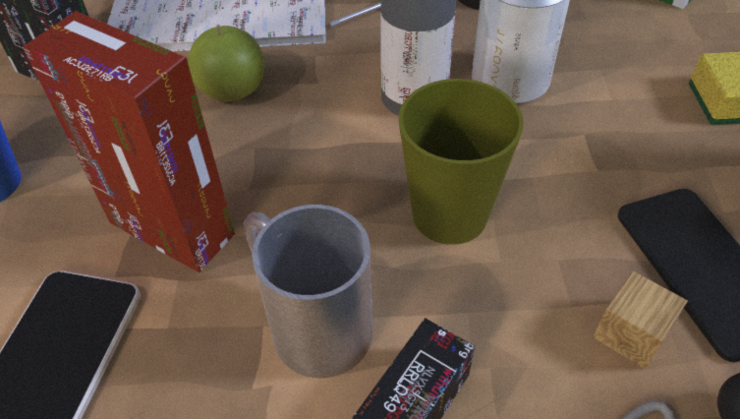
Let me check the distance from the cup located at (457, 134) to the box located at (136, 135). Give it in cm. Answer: 23.9 centimetres.
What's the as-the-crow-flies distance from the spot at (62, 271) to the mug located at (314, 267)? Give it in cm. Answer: 19.6 centimetres.
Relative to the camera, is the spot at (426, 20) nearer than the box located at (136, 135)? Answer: No.
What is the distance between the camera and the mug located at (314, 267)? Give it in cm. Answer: 48.4 centimetres.
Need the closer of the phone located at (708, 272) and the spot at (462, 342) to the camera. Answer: The spot at (462, 342).
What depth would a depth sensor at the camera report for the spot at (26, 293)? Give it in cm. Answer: 51.6 centimetres.
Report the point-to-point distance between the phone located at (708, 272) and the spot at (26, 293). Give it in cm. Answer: 50.6 centimetres.
